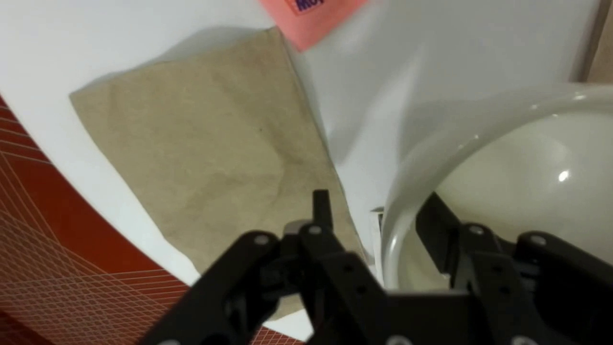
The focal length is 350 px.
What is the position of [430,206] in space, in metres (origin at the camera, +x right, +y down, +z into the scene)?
(0.053, 0.014, 0.155)

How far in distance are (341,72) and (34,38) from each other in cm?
12.5

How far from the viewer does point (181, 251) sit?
208mm

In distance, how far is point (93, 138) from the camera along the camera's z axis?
6.50 inches

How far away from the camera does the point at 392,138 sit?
181mm

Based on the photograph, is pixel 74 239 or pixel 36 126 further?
pixel 74 239

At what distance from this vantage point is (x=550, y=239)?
117mm

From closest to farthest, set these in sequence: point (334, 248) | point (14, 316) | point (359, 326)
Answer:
point (359, 326)
point (334, 248)
point (14, 316)

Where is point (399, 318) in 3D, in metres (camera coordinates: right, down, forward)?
(0.019, 0.031, 0.076)

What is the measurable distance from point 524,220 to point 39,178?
0.518 meters

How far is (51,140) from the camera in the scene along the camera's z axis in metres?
0.165

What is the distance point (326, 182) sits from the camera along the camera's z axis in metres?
0.191

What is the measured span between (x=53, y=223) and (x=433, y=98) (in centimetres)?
51.6

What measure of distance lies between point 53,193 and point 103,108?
37.9 cm

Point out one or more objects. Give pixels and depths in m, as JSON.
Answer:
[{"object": "folded tan paper napkin", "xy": [206, 143], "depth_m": 0.174}, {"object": "pink paper packet", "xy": [314, 19], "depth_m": 0.146}]

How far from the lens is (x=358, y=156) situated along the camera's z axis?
0.186 m

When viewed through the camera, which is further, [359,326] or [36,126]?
[36,126]

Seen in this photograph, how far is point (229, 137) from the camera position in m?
0.173
